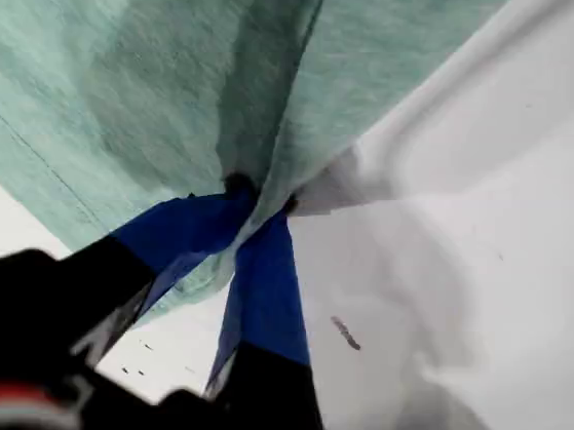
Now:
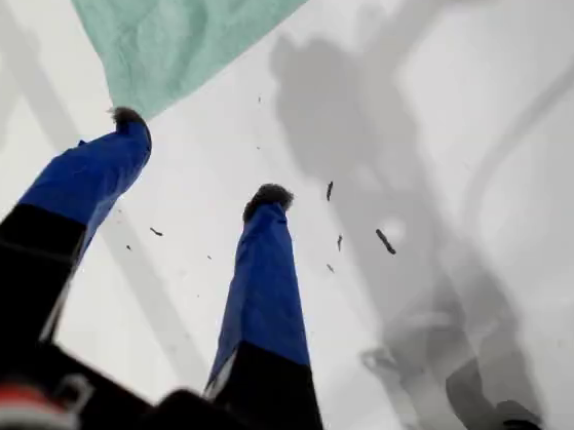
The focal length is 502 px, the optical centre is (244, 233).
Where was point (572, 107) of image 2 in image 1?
out of view
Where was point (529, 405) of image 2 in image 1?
out of view
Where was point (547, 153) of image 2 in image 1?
[560, 234]
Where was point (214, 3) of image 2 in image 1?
out of view
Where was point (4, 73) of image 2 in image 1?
out of view
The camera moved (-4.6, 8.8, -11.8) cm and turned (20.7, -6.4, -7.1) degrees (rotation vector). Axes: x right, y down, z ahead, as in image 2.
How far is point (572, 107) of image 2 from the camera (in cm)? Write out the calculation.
Match in image 1: out of view, so can't triangulate
Estimated depth ≈ 21.4 cm
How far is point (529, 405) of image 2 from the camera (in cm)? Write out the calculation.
Match in image 1: out of view, so can't triangulate
Estimated depth ≈ 25.7 cm
